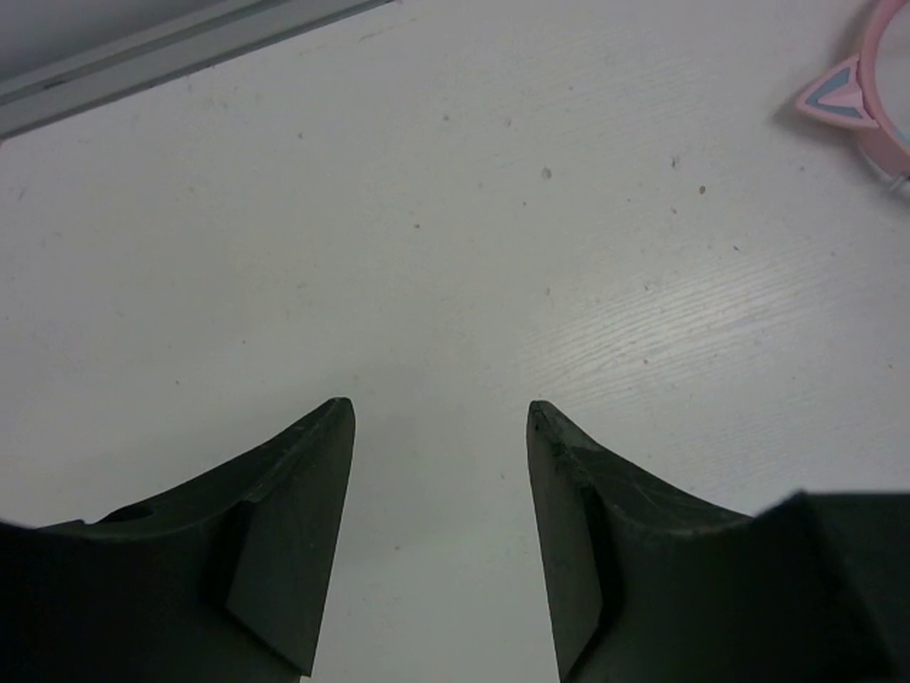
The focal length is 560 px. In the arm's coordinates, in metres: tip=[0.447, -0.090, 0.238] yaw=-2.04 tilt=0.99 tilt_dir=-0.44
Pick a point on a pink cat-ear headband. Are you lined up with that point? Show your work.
Pink cat-ear headband: at (845, 100)
Spot straight below the gripper: (467, 407)
Gap right in the picture ≈ 0.253 m
Gap up in the picture ≈ 0.202 m
Picture right, in the arm's axes = (cos(yaw), sin(yaw)) = (cos(-2.04), sin(-2.04)) = (-0.452, -0.892)
Picture up, in the arm's axes = (-sin(yaw), cos(yaw)) = (0.892, -0.452)
Move = gap right × picture right + gap up × picture up = 0.253 × (-0.452, -0.892) + 0.202 × (0.892, -0.452) = (0.066, -0.317) m
Goal = tip + move = (0.447, -0.090) + (0.066, -0.317) = (0.513, -0.407) m
Length of the move = √(0.066² + (-0.317)²) = 0.324 m
Lined up (within 0.02 m)? 0.324 ≥ 0.02, so no
